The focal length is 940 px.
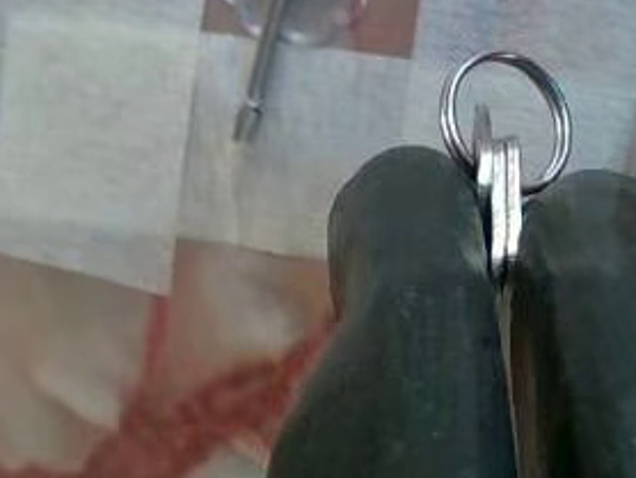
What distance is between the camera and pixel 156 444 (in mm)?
169

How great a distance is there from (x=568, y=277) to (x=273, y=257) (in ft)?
0.26

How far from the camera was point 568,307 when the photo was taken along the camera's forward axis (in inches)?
2.82

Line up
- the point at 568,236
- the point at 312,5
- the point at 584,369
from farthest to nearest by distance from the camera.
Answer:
the point at 312,5 → the point at 568,236 → the point at 584,369

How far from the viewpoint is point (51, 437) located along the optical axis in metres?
0.17

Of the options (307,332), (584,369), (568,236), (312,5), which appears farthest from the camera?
(307,332)

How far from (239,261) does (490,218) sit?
5.1 centimetres

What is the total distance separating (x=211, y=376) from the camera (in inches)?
6.33

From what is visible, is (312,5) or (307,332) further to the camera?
(307,332)

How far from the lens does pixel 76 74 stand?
0.14 m

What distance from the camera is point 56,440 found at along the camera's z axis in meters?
0.17

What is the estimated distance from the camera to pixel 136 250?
0.505 ft

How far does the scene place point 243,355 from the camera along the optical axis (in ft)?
0.52

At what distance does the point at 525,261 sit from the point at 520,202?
2.9 cm

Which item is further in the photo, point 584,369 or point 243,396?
point 243,396

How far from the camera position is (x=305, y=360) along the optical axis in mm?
156

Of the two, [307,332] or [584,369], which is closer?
[584,369]

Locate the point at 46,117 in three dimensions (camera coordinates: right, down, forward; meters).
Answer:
(-0.041, -0.019, 0.148)

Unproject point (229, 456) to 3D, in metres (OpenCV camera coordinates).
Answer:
(-0.015, 0.038, 0.167)

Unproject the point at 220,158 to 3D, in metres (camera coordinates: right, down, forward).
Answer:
(-0.015, -0.012, 0.144)

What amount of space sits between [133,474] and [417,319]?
0.11 meters

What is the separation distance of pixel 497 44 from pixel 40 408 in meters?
0.10

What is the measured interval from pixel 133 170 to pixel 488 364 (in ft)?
0.30
